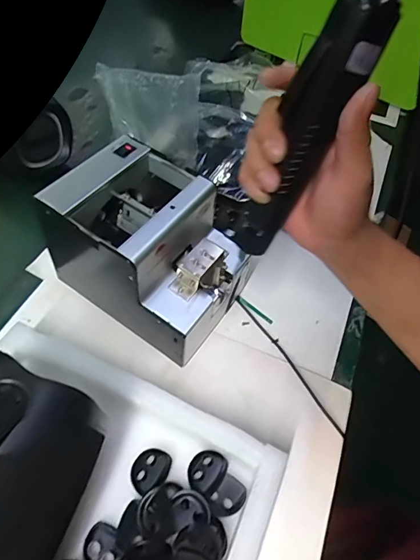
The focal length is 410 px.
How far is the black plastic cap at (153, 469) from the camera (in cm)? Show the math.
Endpoints: (145, 450), (145, 495)
Physical size: about 3.8 cm
Apparent size = 495 - 450 = 45 px
Distance from the camera = focal length * physical size / apparent size = 410 * 3.8 / 45 = 34.6 cm
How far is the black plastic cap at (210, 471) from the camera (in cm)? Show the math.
Endpoints: (218, 452), (194, 490)
Physical size: about 3.8 cm
Apparent size = sqrt((218 - 194)^2 + (490 - 452)^2) = 45 px
Distance from the camera = focal length * physical size / apparent size = 410 * 3.8 / 45 = 34.6 cm
